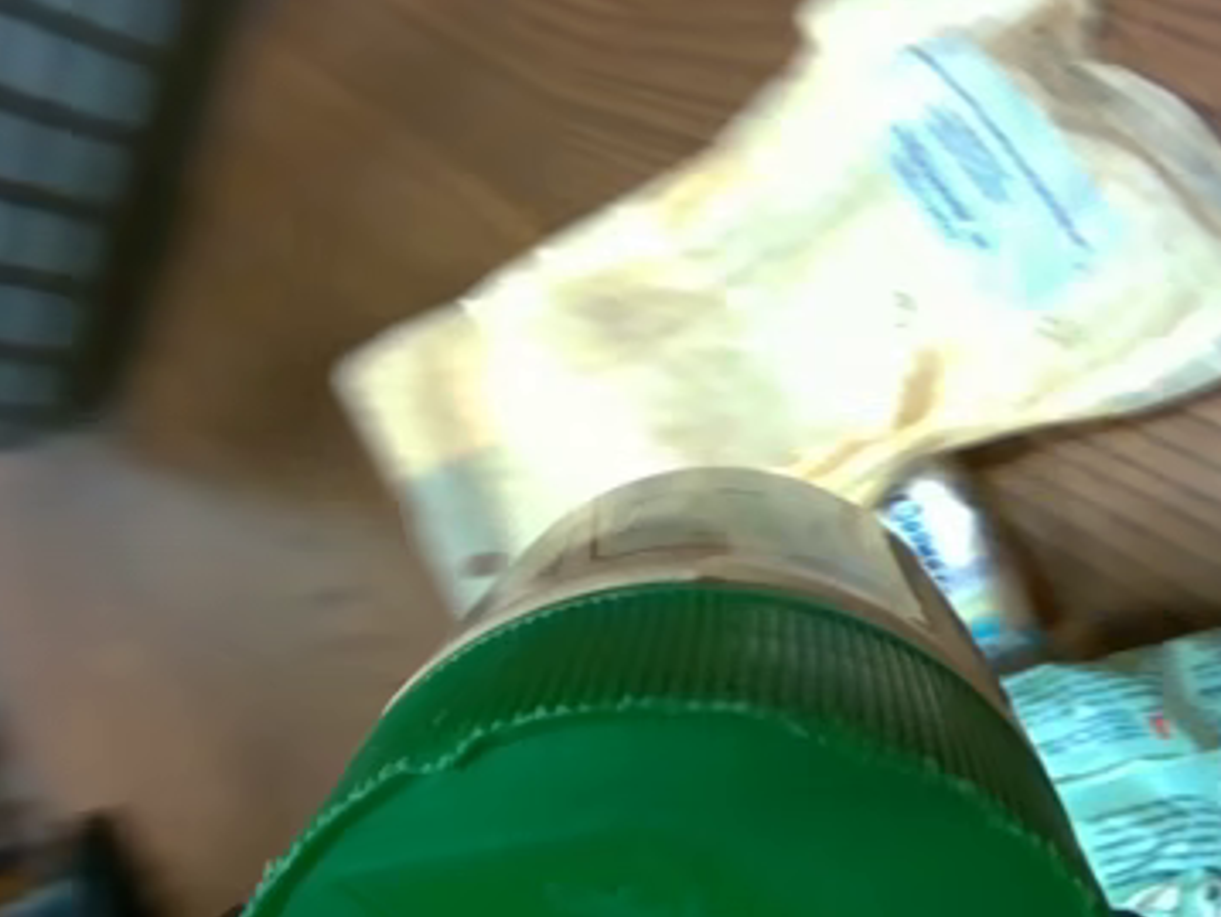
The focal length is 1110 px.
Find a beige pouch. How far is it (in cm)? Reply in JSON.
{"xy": [966, 257], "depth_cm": 24.3}
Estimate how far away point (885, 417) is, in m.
0.252
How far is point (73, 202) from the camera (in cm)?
48.9
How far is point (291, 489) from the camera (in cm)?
46.9
